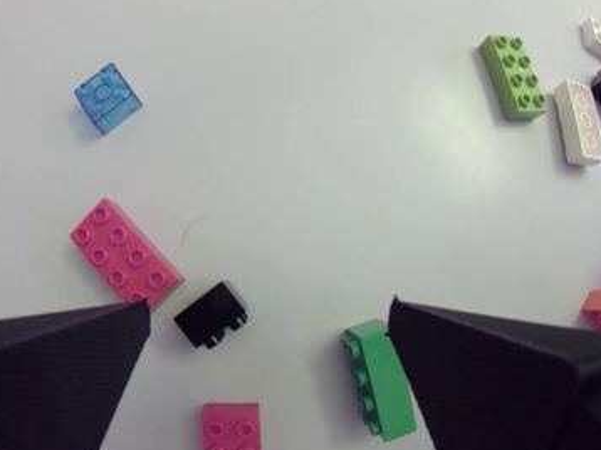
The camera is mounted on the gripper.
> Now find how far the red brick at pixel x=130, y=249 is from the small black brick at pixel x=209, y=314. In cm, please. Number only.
5.6
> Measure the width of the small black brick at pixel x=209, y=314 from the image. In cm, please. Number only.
2.1
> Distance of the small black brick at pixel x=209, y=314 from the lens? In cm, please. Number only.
17.7
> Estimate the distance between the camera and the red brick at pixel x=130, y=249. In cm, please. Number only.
19.3
